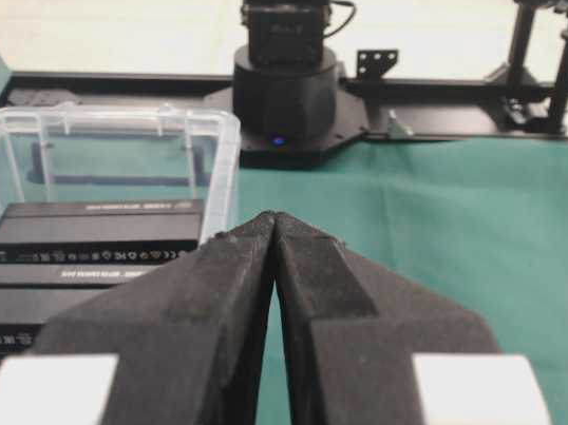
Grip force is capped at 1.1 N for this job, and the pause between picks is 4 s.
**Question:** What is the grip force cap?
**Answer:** The grip force cap is 1.1 N.

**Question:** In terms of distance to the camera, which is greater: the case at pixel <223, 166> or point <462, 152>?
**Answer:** point <462, 152>

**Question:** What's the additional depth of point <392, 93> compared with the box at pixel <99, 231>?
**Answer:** 46.6 centimetres

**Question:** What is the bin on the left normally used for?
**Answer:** It is normally used for storing or carrying things.

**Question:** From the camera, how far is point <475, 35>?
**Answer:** 279.1 centimetres

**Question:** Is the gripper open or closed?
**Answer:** The gripper is closed, with its fingertips together.

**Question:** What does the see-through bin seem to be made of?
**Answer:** Clear plastic

